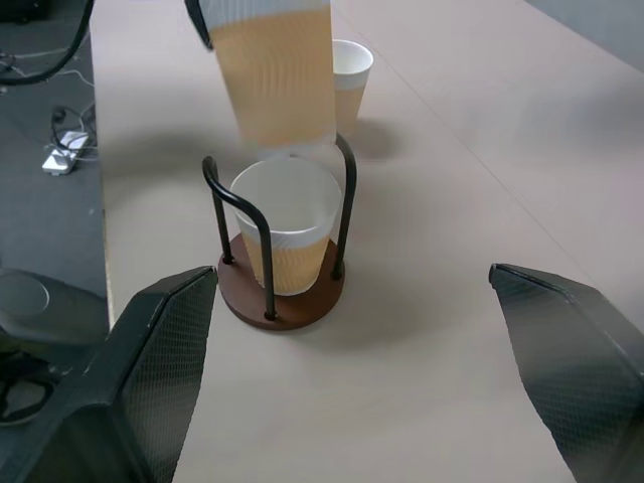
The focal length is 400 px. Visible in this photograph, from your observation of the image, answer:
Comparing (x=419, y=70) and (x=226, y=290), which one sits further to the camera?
(x=419, y=70)

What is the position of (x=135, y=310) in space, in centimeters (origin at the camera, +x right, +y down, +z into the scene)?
(-3.3, 1.3, 7.2)

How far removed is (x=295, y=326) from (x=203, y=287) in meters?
0.207

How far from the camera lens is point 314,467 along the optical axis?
240 millimetres

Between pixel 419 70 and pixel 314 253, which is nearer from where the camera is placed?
pixel 314 253

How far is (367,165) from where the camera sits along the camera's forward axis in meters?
0.421

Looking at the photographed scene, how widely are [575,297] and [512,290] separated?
0.019 m

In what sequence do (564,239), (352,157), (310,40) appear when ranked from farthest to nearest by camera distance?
1. (564,239)
2. (352,157)
3. (310,40)

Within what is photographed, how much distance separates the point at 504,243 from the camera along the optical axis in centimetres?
36.7

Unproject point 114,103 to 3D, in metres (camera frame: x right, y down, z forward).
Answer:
(-0.235, -0.159, 0.456)

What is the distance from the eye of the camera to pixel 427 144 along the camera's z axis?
45.1 cm

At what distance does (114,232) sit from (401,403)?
27.2cm

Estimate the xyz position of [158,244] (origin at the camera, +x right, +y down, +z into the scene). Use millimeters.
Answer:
(-136, 3, 340)

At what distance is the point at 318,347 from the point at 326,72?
0.187m

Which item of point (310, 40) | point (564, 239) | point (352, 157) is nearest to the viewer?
point (310, 40)

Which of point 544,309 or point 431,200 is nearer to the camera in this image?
point 544,309

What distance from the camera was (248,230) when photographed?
240mm

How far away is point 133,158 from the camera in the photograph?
15.84 inches

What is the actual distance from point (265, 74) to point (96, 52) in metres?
0.462

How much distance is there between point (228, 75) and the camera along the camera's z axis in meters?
0.190

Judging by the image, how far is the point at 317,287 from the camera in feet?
1.020

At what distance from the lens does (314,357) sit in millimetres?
285

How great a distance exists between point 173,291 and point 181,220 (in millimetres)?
296
